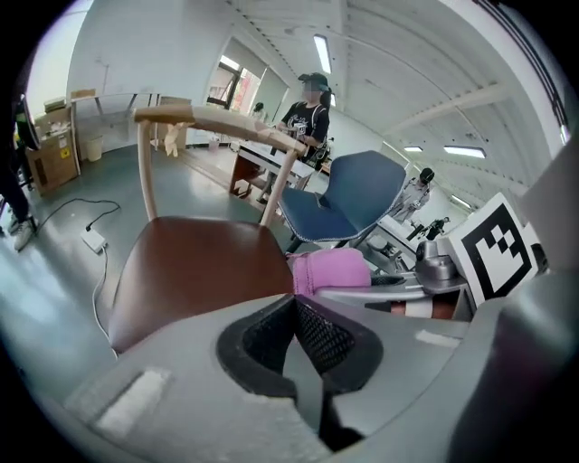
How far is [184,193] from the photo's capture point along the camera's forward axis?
0.96 m

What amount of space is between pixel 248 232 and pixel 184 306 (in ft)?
0.79

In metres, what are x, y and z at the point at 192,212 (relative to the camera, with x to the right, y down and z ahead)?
(-0.713, -0.114, 0.851)

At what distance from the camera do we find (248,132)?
27.2 cm

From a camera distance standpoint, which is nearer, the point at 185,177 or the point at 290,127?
the point at 290,127

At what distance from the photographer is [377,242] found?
122.9 centimetres

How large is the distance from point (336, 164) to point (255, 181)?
87.2cm

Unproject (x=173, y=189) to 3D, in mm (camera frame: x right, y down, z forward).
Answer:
(-1009, -337, 927)

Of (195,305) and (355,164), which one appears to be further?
(355,164)

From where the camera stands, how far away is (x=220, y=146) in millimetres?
2841

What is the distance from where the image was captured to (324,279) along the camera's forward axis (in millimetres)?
138

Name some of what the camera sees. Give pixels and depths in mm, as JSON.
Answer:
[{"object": "seat", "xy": [194, 267], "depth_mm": 245}, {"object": "person", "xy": [308, 113], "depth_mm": 965}]

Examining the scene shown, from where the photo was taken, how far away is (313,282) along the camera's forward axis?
140 mm

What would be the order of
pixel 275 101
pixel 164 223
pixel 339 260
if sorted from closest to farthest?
pixel 339 260
pixel 164 223
pixel 275 101

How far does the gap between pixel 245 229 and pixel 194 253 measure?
0.16m

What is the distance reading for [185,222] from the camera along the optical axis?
0.31m

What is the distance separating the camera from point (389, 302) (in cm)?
8.0

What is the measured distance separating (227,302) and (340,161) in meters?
0.83
